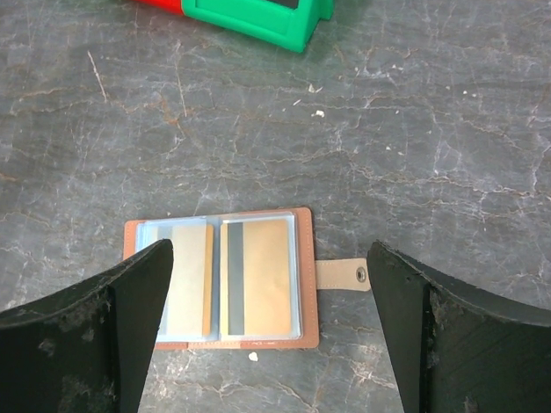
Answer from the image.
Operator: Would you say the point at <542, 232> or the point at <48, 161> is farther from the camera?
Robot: point at <48, 161>
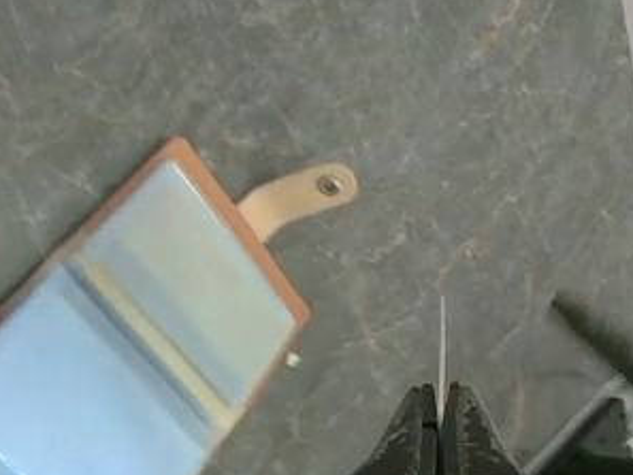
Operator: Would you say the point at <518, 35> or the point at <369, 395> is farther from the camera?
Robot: point at <518, 35>
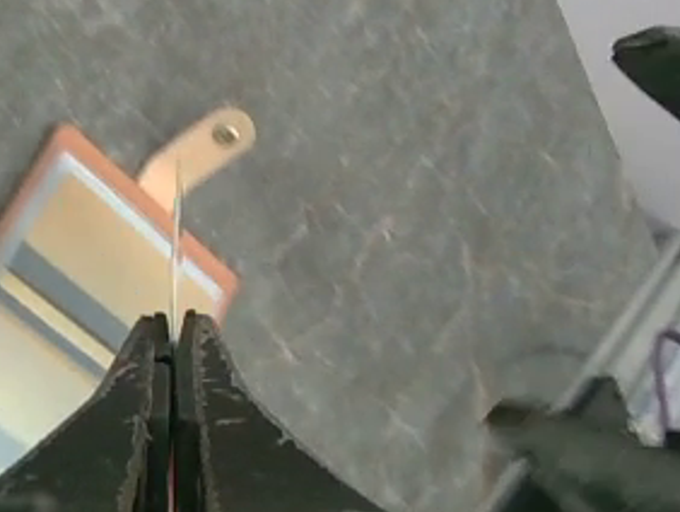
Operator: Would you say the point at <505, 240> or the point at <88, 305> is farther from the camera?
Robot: point at <505, 240>
